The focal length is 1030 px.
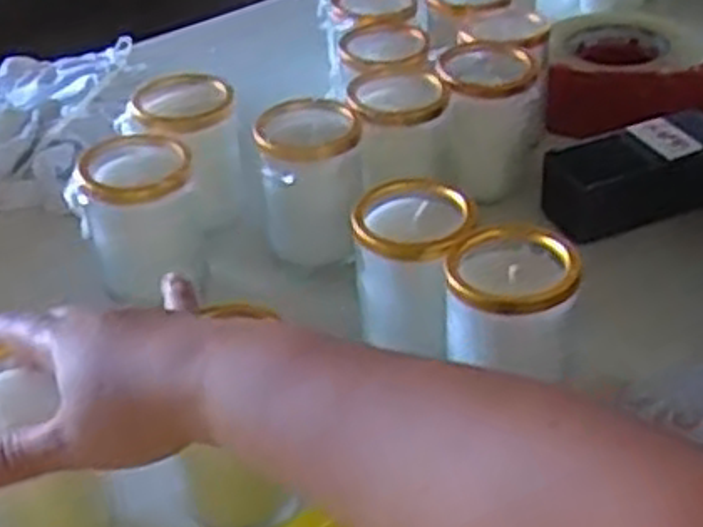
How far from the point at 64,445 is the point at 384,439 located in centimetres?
13.8

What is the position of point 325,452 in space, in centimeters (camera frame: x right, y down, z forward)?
(-0.9, 6.5, 35.7)

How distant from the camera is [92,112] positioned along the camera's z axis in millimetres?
784

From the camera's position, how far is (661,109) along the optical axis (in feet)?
2.40

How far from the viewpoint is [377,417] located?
351 mm

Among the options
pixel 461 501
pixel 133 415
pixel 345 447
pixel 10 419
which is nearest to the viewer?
pixel 461 501

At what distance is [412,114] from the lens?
2.180 feet

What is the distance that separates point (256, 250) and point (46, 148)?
18.9cm

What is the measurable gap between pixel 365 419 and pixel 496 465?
0.06 metres

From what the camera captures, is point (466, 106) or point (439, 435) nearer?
point (439, 435)

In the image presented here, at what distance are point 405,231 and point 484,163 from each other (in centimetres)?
15.7

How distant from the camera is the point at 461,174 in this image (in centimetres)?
71.5

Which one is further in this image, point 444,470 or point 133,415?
point 133,415

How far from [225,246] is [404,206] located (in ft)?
0.51

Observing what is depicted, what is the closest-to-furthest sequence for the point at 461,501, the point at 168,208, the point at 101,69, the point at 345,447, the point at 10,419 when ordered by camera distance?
1. the point at 461,501
2. the point at 345,447
3. the point at 10,419
4. the point at 168,208
5. the point at 101,69

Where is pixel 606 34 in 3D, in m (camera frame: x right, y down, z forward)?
(0.218, -0.196, 0.868)

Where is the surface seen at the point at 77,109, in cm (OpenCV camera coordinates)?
(-21.0, -11.8, 79.2)

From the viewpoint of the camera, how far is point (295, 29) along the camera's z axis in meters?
0.99

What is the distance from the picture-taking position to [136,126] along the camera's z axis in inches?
26.70

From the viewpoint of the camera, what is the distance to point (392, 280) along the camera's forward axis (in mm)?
562

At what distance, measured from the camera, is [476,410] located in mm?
331

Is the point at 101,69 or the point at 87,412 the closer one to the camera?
the point at 87,412

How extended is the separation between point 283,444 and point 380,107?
1.174ft
